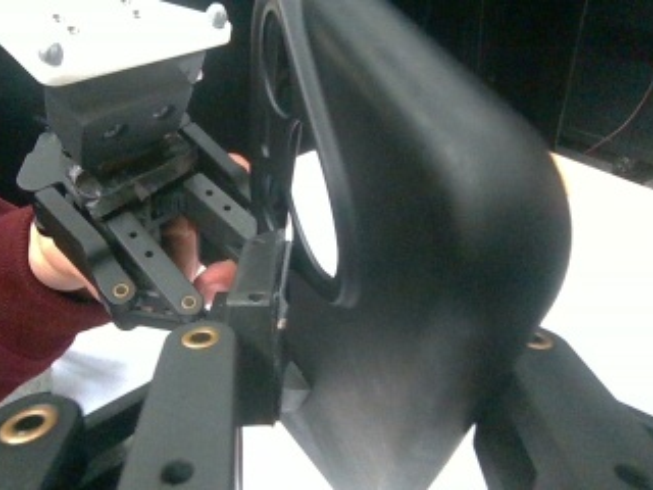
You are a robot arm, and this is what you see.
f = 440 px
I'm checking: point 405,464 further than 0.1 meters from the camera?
no
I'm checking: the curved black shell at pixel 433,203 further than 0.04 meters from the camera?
yes
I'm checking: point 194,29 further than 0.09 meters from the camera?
yes
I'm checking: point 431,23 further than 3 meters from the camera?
no
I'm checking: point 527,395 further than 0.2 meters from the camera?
no
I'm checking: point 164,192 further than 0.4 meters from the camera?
no
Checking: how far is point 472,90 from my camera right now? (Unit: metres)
0.053 meters
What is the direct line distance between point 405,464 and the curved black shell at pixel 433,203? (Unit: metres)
0.055 meters
